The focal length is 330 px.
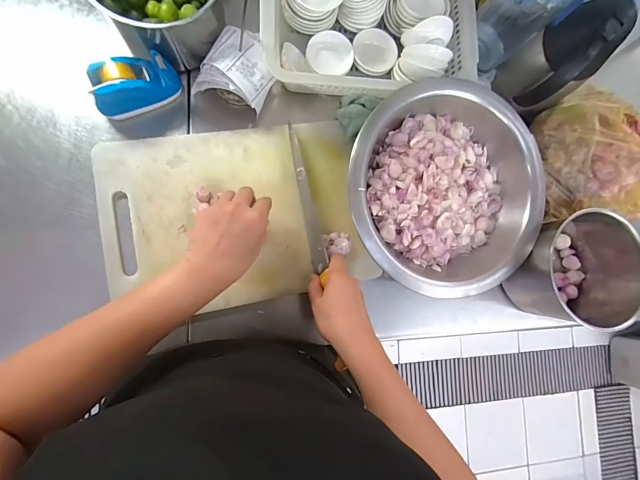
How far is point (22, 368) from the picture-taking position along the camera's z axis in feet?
0.909

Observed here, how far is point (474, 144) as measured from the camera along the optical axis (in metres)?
0.529

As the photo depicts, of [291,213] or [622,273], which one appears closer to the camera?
[291,213]

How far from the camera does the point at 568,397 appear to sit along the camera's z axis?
1557 mm

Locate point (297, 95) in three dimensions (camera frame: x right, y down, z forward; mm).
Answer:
(-37, -234, 539)

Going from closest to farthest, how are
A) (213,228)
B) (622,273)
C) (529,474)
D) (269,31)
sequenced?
1. (213,228)
2. (269,31)
3. (622,273)
4. (529,474)

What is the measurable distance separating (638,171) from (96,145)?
2.665 feet

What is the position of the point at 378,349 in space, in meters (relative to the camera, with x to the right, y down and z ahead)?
(0.070, 0.132, 0.399)

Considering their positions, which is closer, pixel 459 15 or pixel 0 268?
pixel 0 268

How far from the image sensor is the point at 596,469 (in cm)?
155.6

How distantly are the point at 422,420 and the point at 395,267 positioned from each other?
0.187 m

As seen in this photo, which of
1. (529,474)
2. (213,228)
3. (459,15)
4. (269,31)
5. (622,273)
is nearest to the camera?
(213,228)

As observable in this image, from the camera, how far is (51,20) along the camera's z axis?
47.3cm

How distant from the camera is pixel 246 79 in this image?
460 mm

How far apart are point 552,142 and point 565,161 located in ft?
0.127

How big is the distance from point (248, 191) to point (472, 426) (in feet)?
5.071

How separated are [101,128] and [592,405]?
215.4 centimetres

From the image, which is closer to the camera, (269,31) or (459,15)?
(269,31)

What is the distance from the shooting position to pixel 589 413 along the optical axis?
1.567 meters

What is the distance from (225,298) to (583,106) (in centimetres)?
64.6

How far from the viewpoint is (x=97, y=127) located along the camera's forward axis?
1.569 ft

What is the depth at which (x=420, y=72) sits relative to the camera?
50.3 centimetres

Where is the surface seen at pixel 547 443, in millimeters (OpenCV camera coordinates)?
(1038, 930, 1519)
